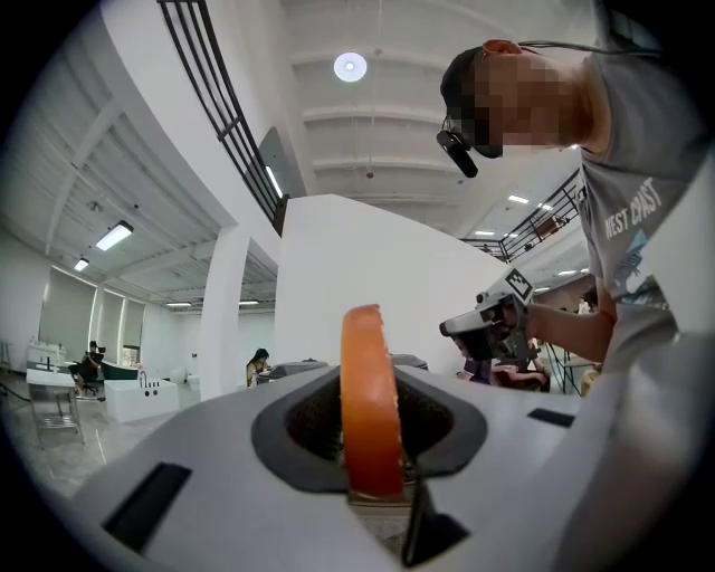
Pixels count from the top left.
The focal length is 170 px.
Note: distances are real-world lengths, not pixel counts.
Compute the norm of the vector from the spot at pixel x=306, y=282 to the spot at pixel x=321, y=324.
Around 0.61 metres.
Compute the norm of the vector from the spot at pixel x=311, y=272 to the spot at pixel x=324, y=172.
Around 4.17 metres.
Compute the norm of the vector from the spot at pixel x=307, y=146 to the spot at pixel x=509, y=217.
Around 8.53 metres.
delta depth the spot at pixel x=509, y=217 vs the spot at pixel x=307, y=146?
2.07 metres farther.
